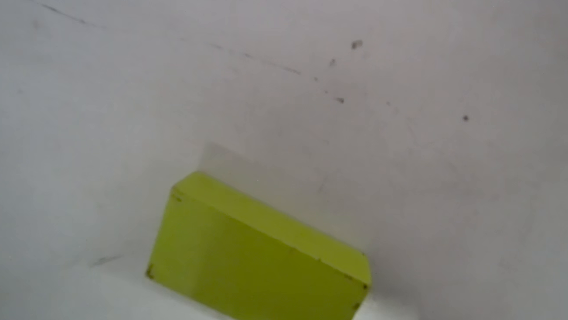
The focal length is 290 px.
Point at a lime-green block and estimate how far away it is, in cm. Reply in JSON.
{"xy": [234, 254], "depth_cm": 8.1}
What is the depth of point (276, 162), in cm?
8.8
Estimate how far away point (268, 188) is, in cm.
9.1
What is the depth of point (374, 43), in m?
0.08
